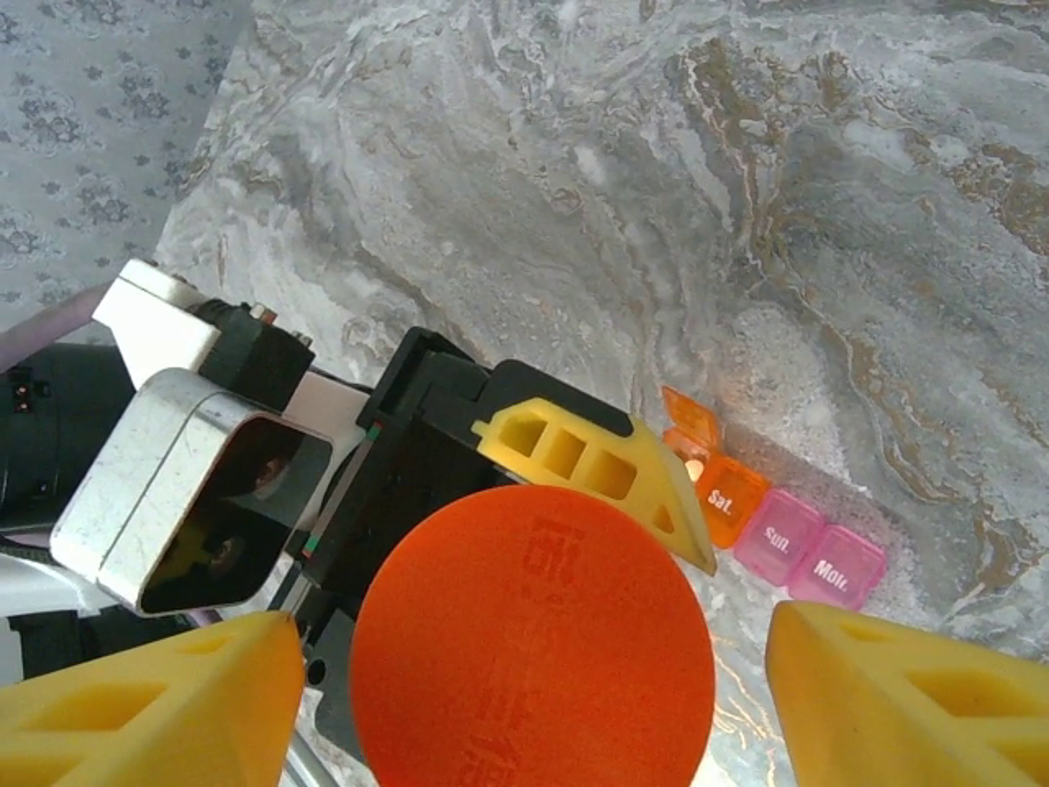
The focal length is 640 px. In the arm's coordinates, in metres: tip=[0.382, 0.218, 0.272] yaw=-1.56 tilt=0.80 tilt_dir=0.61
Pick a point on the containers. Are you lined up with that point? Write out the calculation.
Containers: pixel (771, 522)
Where the gripper would land if it went straight down: (534, 636)
Offset right in the picture ~ -0.006 m (measured parallel to the ground, though from here the point appears right of the landing spot)
Offset up in the picture ~ 0.014 m
Picture right, in the arm's axes = (cos(yaw), sin(yaw)) = (cos(-1.56), sin(-1.56)) = (0.011, -1.000)
Picture up, in the arm's axes = (-sin(yaw), cos(yaw)) = (1.000, 0.011)
Move = offset right * picture right + offset up * picture up = -0.006 * (0.011, -1.000) + 0.014 * (1.000, 0.011) = (0.014, 0.006) m
Target = tip + move = (0.382, 0.218) + (0.014, 0.006) = (0.396, 0.224) m
Length of the move = sqrt(0.014**2 + 0.006**2) = 0.015 m
Lined up (within 0.02 m)? 0.015 < 0.02, so yes
